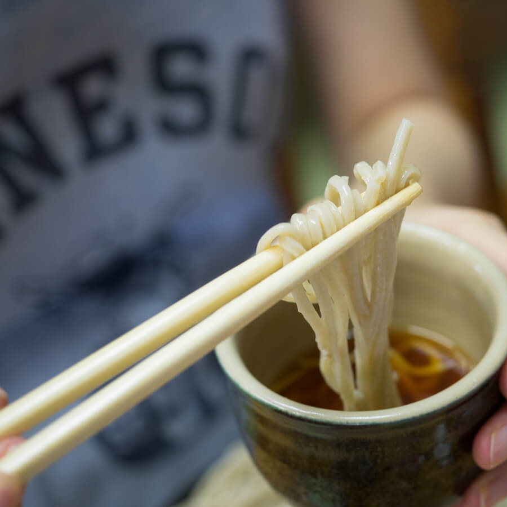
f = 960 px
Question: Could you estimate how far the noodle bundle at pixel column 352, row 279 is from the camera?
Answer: roughly 281 millimetres

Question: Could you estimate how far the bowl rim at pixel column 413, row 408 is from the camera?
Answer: roughly 252 millimetres

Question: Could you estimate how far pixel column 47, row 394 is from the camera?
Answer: roughly 229 millimetres

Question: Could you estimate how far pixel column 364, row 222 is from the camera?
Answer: roughly 264 millimetres

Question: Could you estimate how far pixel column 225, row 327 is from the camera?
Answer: roughly 237 millimetres

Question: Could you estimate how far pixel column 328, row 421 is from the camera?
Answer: roughly 251 millimetres

